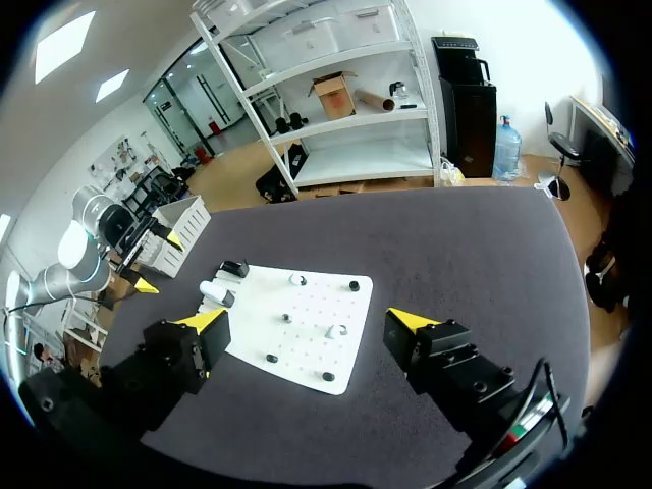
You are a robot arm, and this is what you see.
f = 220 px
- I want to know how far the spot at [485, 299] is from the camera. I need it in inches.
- 7.8in
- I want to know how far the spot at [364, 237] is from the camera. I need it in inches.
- 13.3in
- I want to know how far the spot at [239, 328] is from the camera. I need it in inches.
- 11.9in
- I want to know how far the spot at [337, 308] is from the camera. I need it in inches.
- 10.6in
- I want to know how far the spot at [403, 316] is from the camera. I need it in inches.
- 3.5in
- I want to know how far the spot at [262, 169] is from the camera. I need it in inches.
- 100.7in
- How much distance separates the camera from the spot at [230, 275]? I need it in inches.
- 15.2in
